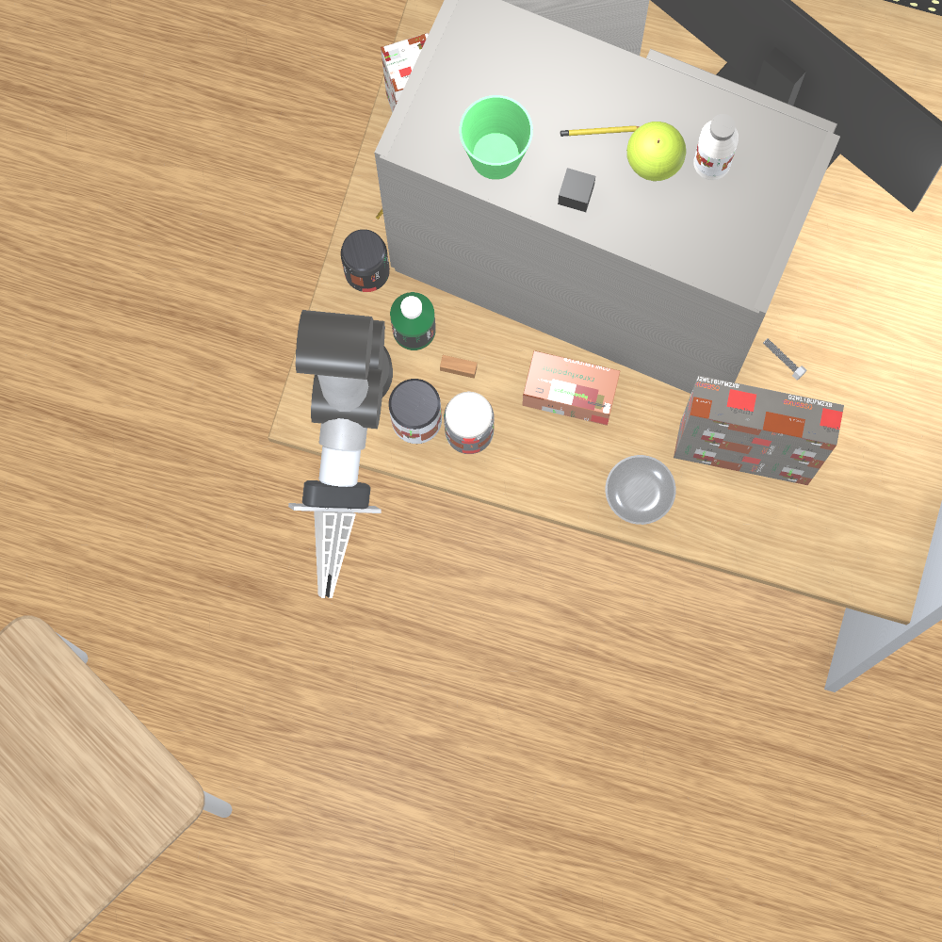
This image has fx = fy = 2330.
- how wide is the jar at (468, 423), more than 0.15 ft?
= Yes.
